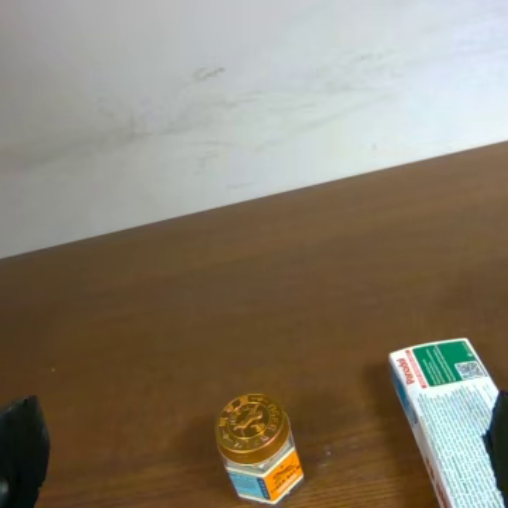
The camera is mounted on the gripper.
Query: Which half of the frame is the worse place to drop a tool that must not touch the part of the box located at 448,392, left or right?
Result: right
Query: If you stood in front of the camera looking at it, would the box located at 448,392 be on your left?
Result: yes
